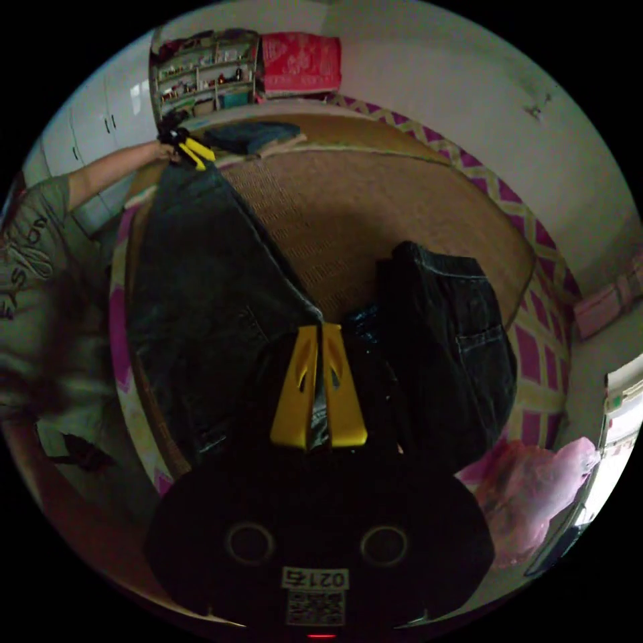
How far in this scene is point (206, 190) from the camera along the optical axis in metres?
0.498

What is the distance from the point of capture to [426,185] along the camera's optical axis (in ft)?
2.427

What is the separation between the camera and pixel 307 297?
1.327ft

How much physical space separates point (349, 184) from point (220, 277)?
0.574m

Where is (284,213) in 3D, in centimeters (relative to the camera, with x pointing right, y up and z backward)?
(-11.4, 32.6, -49.1)

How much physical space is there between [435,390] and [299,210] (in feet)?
1.858

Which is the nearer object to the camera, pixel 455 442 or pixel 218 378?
pixel 455 442

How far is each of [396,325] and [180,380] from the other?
43.9 cm

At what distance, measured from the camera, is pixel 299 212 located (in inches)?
19.71

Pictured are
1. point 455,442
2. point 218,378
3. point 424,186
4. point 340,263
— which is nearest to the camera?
point 455,442

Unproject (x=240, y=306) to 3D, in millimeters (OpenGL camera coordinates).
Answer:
(-176, 42, -384)

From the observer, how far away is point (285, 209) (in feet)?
1.636

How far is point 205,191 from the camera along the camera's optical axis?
497 millimetres

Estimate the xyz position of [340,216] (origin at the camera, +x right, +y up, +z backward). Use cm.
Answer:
(5.2, 33.2, -51.9)

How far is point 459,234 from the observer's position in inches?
24.76

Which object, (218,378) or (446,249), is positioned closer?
(218,378)

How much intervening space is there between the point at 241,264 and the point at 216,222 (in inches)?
7.65

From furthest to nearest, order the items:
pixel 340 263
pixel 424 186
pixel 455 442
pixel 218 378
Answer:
pixel 424 186, pixel 340 263, pixel 218 378, pixel 455 442

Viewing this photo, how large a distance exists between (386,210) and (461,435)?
0.670 meters

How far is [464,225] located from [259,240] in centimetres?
89.2

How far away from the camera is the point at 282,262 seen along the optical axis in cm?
43.1

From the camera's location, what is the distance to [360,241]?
49.2 centimetres

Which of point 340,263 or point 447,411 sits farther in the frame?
point 340,263
